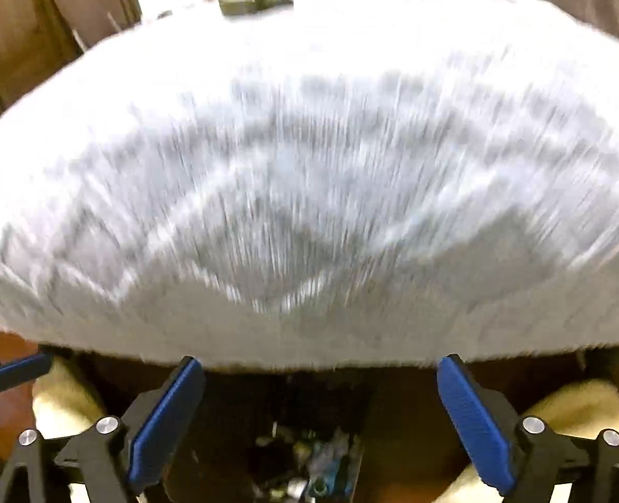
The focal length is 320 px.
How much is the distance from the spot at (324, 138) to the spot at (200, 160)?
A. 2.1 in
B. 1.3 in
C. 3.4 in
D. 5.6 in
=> A. 2.1 in
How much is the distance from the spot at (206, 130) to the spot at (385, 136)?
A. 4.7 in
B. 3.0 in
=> B. 3.0 in
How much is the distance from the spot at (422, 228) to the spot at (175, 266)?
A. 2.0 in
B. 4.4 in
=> B. 4.4 in
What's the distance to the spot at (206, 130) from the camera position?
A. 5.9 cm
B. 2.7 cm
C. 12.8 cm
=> C. 12.8 cm
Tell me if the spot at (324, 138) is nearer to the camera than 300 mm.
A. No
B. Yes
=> B. Yes
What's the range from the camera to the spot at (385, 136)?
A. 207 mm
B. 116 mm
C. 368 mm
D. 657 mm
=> B. 116 mm
